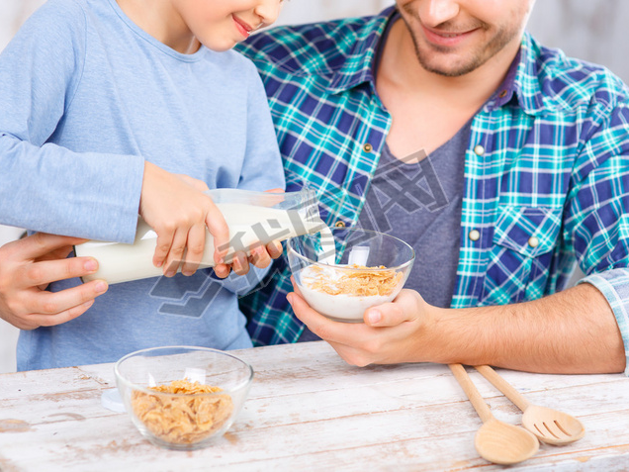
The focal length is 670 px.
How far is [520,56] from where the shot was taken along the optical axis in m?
1.65

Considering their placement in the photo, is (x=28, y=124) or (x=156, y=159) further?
(x=156, y=159)

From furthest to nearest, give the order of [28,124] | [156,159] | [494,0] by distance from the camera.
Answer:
1. [494,0]
2. [156,159]
3. [28,124]

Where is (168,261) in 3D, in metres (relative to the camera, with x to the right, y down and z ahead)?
(-0.22, 0.04, 0.99)

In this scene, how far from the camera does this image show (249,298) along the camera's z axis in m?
1.62

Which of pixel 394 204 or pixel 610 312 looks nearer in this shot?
pixel 610 312

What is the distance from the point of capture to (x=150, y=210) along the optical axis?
93 centimetres

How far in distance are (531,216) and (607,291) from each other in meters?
0.34

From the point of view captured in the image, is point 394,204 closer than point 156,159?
No

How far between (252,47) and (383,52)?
341 mm

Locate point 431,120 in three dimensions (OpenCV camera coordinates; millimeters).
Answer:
(288, -284, 1651)

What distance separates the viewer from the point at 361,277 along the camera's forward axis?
3.32 ft

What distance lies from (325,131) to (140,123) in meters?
0.56

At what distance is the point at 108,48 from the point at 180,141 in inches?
7.9

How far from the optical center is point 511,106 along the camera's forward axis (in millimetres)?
1607

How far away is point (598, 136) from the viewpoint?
5.02 ft

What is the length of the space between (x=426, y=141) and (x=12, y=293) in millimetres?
995

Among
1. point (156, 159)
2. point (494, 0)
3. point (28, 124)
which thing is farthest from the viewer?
point (494, 0)

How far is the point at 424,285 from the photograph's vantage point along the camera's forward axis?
5.14ft

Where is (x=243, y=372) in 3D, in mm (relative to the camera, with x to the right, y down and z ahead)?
(-97, 187, 914)

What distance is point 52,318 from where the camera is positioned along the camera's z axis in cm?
106

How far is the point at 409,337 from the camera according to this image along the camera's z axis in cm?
111

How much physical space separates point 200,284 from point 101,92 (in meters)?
0.40
